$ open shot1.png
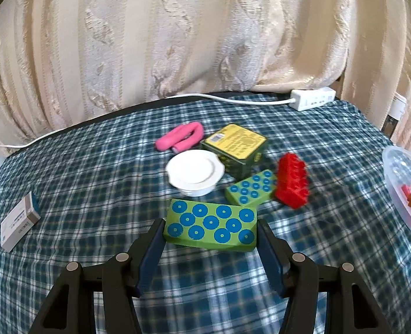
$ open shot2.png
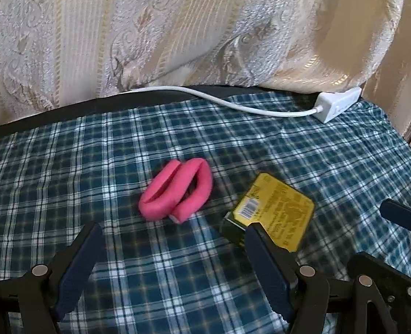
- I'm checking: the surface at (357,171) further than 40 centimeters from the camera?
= No
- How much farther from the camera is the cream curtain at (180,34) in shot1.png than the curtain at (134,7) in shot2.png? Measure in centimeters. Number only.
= 9.1
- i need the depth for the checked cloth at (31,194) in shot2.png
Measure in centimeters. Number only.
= 18.4
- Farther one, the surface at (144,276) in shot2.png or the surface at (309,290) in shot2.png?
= surface at (144,276) in shot2.png
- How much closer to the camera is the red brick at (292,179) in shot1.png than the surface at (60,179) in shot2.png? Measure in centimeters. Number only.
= 3.0
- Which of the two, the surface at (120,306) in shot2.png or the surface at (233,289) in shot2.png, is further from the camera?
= surface at (233,289) in shot2.png
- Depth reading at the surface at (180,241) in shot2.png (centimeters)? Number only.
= 18.1
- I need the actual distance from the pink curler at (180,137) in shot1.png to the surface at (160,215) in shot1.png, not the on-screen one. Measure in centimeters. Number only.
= 12.3
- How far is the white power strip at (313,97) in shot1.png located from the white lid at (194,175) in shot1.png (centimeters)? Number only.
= 35.4
